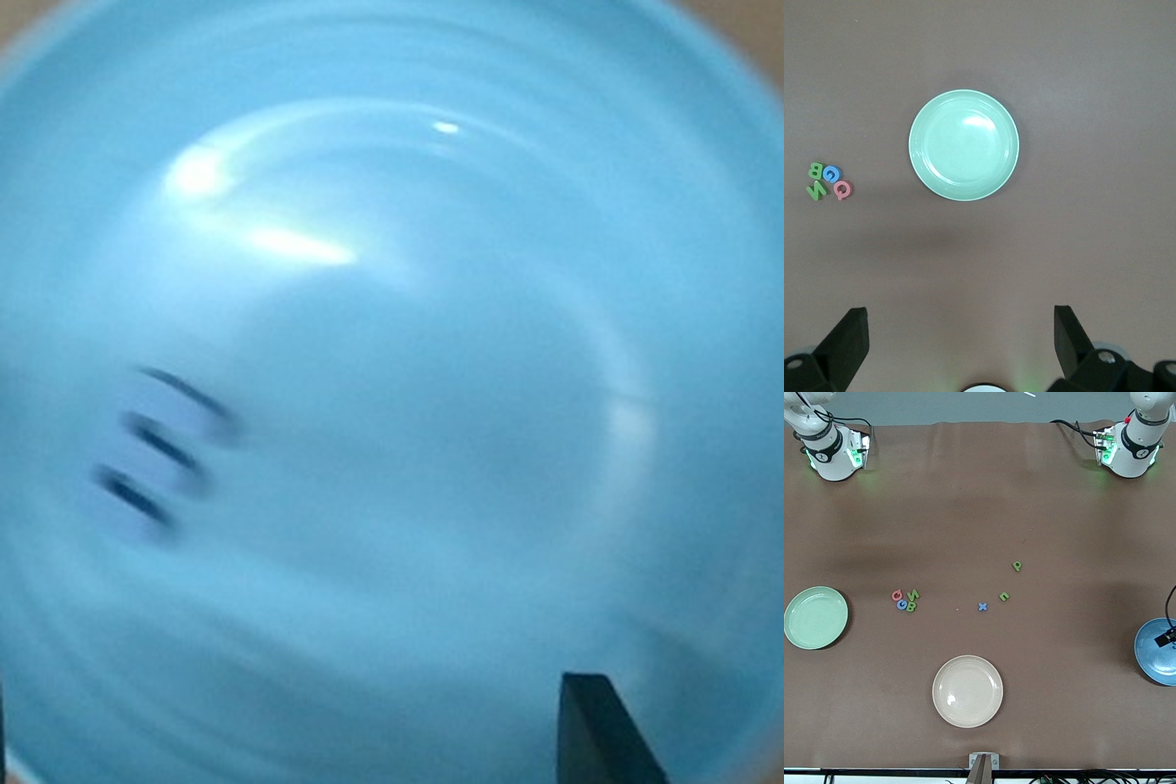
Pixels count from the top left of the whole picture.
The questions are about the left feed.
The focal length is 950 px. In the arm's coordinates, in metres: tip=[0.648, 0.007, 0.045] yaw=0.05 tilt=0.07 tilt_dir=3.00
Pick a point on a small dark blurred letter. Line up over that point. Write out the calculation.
Small dark blurred letter: pixel (161, 456)
Spot straight below the gripper: (306, 635)
Offset right in the picture ≈ -0.030 m
Offset up in the picture ≈ 0.041 m
Picture right, in the arm's axes = (cos(yaw), sin(yaw)) = (cos(0.05), sin(0.05)) = (0.999, 0.050)
Picture up, in the arm's axes = (-sin(yaw), cos(yaw)) = (-0.050, 0.999)
Move = offset right × picture right + offset up × picture up = -0.030 × (0.999, 0.050) + 0.041 × (-0.050, 0.999) = (-0.032, 0.039) m
New position = tip + move = (0.648, 0.007) + (-0.032, 0.039) = (0.616, 0.046) m
Length of the move = √((-0.032)² + 0.039²) = 0.050 m
Lined up to begin with (within 0.02 m)? 0.050 ≥ 0.02, so no
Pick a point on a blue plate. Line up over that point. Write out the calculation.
Blue plate: pixel (526, 261)
Spot straight below the gripper: (306, 635)
Offset right in the picture ≈ 0.049 m
Offset up in the picture ≈ 0.081 m
Picture right, in the arm's axes = (cos(yaw), sin(yaw)) = (cos(0.05), sin(0.05)) = (0.999, 0.050)
Picture up, in the arm's axes = (-sin(yaw), cos(yaw)) = (-0.050, 0.999)
Move = offset right × picture right + offset up × picture up = 0.049 × (0.999, 0.050) + 0.081 × (-0.050, 0.999) = (0.045, 0.083) m
New position = tip + move = (0.648, 0.007) + (0.045, 0.083) = (0.693, 0.090) m
Length of the move = √(0.045² + 0.083²) = 0.094 m
Lined up to begin with (within 0.02 m)? 0.094 ≥ 0.02, so no
